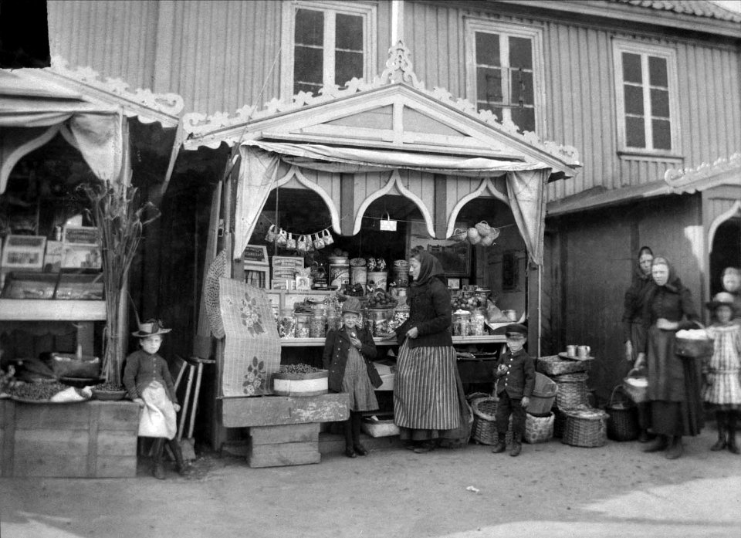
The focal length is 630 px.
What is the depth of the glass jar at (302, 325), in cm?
704.7
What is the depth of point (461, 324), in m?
7.633
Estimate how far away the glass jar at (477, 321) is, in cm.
764.8
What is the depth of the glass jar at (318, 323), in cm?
709.0
